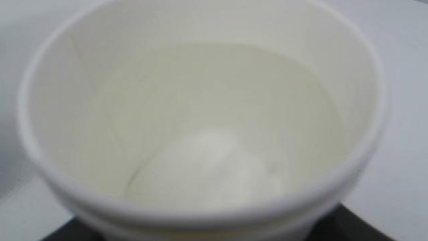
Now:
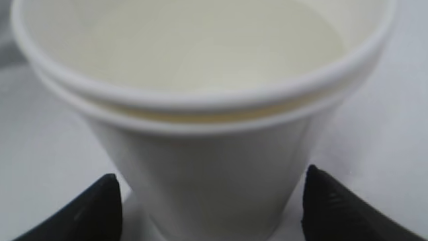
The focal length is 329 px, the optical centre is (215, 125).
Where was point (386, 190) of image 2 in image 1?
out of view
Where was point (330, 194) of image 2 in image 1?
on the gripper
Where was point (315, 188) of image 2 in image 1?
on the gripper
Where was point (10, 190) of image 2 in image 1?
out of view
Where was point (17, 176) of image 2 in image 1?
out of view
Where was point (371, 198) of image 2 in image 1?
out of view
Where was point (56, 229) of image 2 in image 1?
on the gripper
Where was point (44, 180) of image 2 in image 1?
out of view
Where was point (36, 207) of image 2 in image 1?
out of view
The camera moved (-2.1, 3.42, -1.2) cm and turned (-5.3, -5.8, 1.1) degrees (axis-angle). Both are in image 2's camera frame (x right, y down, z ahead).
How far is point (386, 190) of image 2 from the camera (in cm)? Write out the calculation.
Match in image 1: out of view, so can't triangulate
Estimated depth ~ 12.9 cm
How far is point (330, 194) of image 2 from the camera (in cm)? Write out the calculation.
Match in image 1: it moves with the camera, so can't triangulate
Estimated depth ~ 9.7 cm
